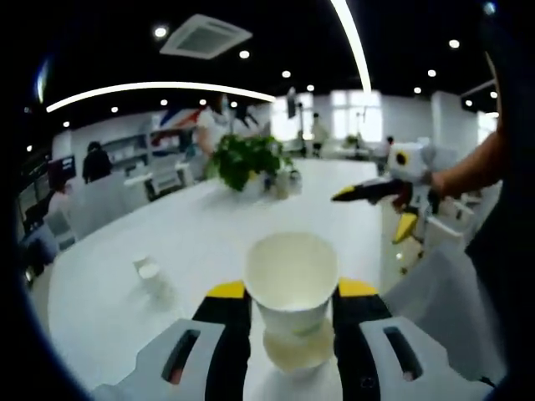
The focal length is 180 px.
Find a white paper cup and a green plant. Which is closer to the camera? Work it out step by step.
White paper cup: pixel (290, 280), depth ≈ 9.1 cm
Green plant: pixel (240, 158), depth ≈ 65.9 cm
Depths: 9.1 < 65.9
Closer: white paper cup
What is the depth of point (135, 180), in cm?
208.8
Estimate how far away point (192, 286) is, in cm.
31.7
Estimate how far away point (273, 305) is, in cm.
7.7
